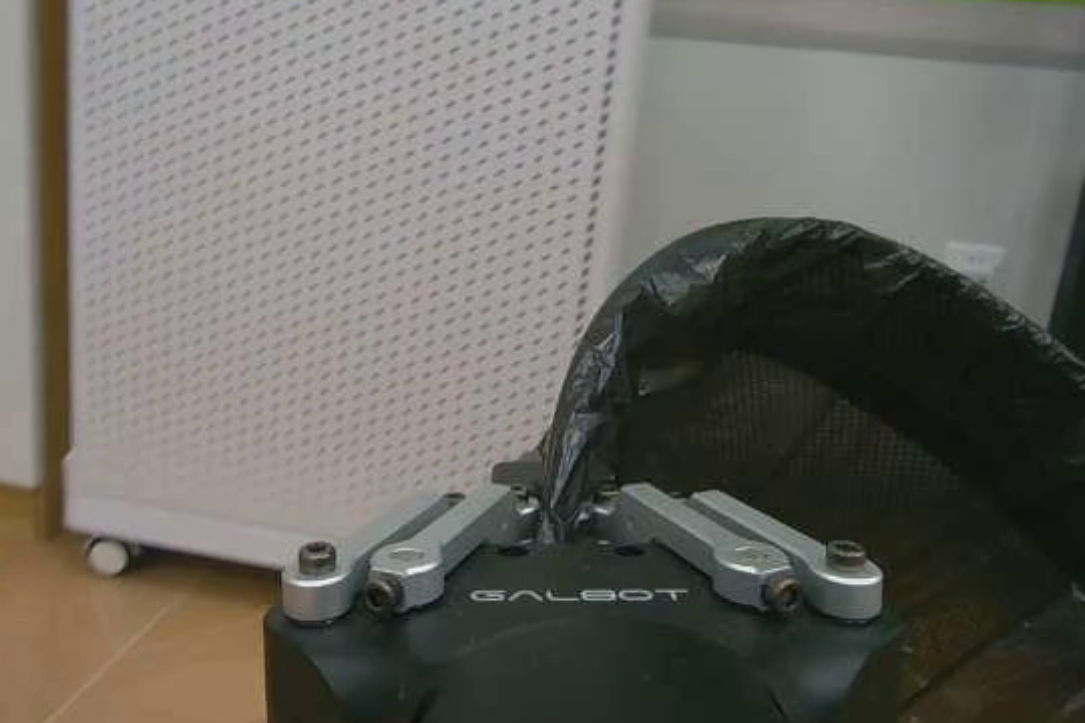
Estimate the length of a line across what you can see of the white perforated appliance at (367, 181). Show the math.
Real span ≈ 55.4 cm
Endpoints: (71, 180), (623, 183)
Span in the image = √((623 − 71)² + (183 − 180)²) = 552 px
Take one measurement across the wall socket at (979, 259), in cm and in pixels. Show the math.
Real span ≈ 7.9 cm
Endpoints: (949, 243), (998, 269)
Span in the image = √((998 − 949)² + (269 − 243)²) = 55 px
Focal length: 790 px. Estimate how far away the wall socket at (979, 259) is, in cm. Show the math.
Depth = focal length × real span / span in the image = 790 × 7.9 / 55 = 113.5 cm
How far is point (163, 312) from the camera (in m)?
0.808
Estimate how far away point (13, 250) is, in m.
0.847
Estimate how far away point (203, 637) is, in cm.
80.2
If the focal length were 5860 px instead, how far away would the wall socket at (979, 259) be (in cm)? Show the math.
Depth = focal length × real span / span in the image = 5860 × 7.9 / 55 = 841.7 cm
